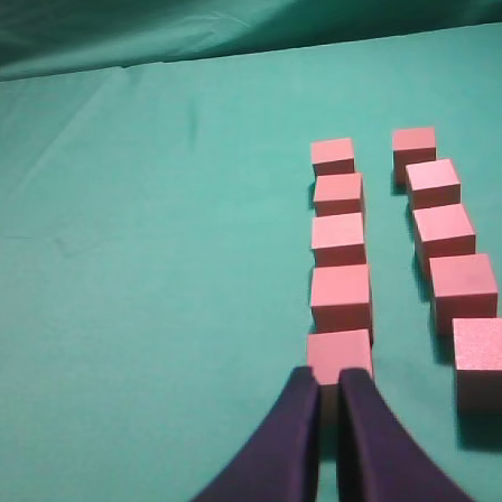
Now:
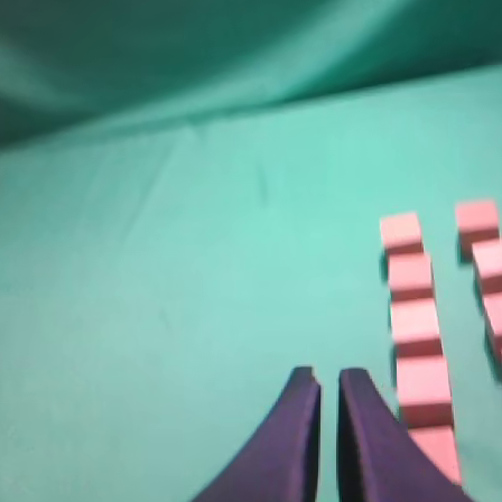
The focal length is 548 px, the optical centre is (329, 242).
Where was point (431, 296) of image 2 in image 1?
[359, 210]
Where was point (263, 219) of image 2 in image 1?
[187, 151]
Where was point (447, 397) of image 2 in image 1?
[366, 300]
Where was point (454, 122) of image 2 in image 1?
[399, 72]
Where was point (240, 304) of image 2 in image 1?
[148, 227]
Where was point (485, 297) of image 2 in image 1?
[416, 210]
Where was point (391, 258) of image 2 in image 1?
[319, 178]
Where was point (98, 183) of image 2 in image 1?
[9, 118]
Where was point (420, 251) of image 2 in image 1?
[352, 173]
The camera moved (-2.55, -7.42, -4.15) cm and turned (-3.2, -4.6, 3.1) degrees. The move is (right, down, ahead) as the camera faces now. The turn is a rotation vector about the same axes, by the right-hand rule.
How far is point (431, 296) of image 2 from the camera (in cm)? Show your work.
Match in image 1: (359, 210)
Lens distortion: small
Without the rotation = (359, 210) rotated by (3.2, 4.6, -3.1) degrees = (401, 176)
Shift in y = 176 − 296 = -120 px
Pixels from centre = 176 − 242 = -66 px
Depth = (focal length × move down − pixels from centre × move ahead) ÷ shift = (548 × (-7.42) − (-66) × (-4.15)) ÷ (-120) = (-4066.16 − 273.9) ÷ (-120) = -4340.06 ÷ (-120) = 36.2 cm
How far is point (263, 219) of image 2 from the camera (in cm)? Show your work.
Match in image 1: (187, 151)
Lens distortion: small
Without the rotation = (187, 151) rotated by (3.2, 4.6, -3.1) degrees = (226, 128)
Shift in y = 128 − 219 = -91 px
Pixels from centre = 128 − 242 = -114 px
Depth = (focal length × move down − pixels from centre × move ahead) ÷ shift = (548 × (-7.42) − (-114) × (-4.15)) ÷ (-91) = (-4066.16 − 473.1) ÷ (-91) = -4539.26 ÷ (-91) = 49.9 cm
